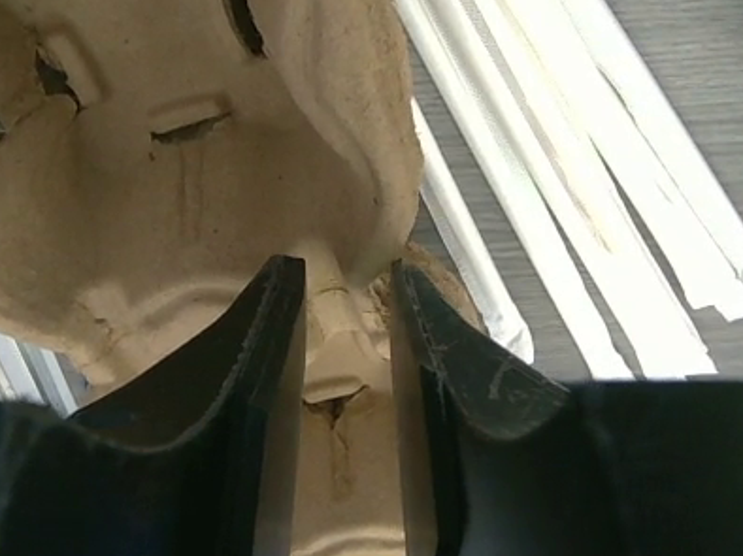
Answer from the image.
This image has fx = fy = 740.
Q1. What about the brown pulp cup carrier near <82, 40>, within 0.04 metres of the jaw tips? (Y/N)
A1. N

